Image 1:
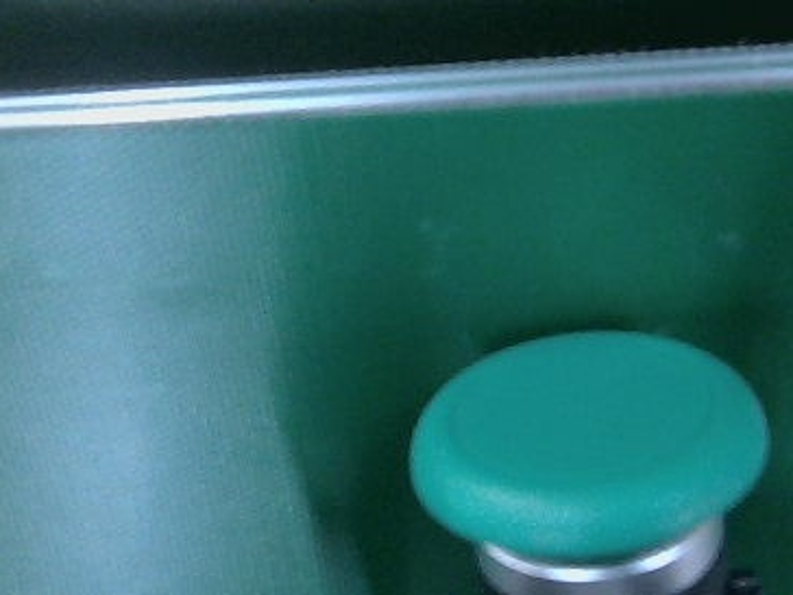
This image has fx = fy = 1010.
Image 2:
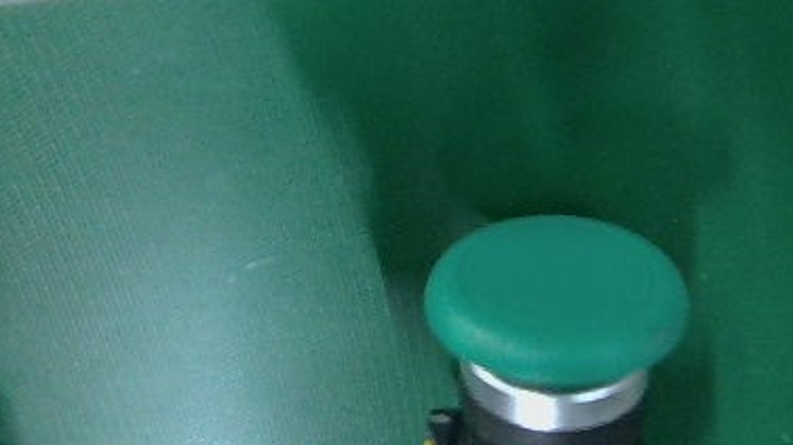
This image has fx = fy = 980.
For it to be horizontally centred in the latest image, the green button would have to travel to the left.
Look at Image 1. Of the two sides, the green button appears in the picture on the right.
